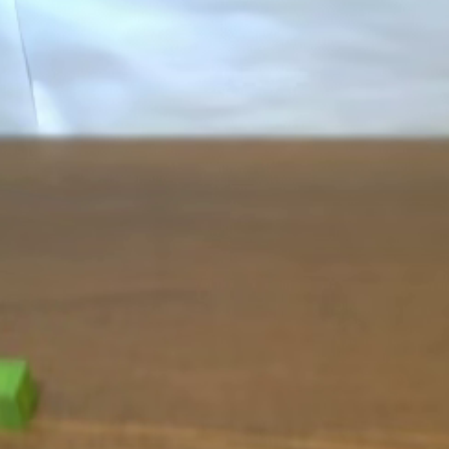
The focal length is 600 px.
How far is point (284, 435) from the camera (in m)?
0.32
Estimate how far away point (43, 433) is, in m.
0.33
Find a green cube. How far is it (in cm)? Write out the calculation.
Position in the image: (4, 391)
Edges: (1, 357), (1, 429)
Span in pixels = 429 - 357 = 72 px
Real span ~ 3.9 cm
Distance = focal length * real span / span in pixels = 600 * 3.9 / 72 = 32.5 cm
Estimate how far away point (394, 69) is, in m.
0.59
